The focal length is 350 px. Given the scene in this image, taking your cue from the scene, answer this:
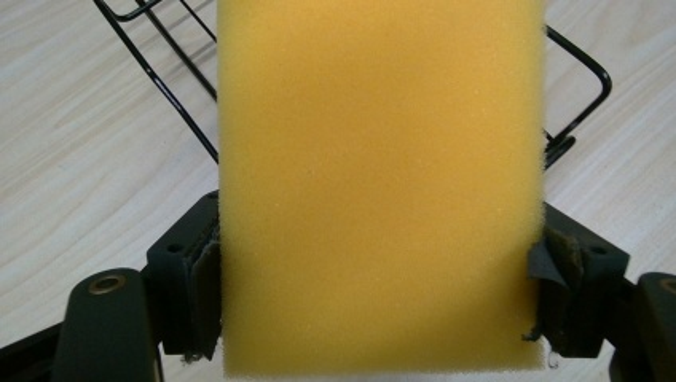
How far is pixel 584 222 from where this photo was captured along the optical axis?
17.9 centimetres

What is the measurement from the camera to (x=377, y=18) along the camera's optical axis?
0.07 meters

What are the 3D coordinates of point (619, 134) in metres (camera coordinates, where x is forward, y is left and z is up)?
(0.190, -0.157, 0.031)

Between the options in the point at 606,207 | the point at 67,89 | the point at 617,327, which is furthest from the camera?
the point at 67,89

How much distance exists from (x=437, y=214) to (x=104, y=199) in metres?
0.19

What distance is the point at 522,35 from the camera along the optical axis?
7.1 cm

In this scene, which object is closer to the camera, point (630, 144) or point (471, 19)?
point (471, 19)

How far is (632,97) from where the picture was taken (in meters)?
0.20

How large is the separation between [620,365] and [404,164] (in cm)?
5.5

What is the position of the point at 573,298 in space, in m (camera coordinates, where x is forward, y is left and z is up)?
(0.066, -0.046, -0.021)

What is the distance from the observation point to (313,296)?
7.3 centimetres

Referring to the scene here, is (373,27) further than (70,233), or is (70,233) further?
(70,233)

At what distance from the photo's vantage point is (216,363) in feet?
0.55

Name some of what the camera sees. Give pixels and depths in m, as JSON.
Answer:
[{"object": "yellow sponge", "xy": [381, 183], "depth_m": 0.072}]

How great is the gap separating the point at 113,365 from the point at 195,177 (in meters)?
0.16

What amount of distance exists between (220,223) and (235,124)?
2.2 centimetres

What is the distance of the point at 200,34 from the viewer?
8.62 inches

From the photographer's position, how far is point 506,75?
0.07 metres
